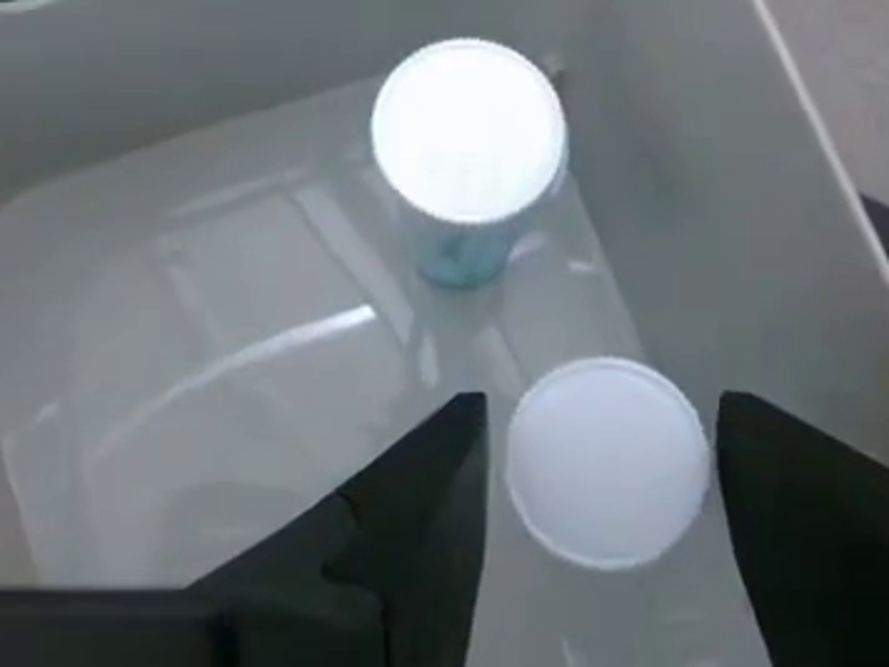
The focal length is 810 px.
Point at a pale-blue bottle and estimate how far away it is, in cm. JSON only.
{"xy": [468, 143], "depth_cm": 10.6}
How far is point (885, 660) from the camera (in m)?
0.066
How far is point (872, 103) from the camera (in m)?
1.118
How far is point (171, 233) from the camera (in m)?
0.162
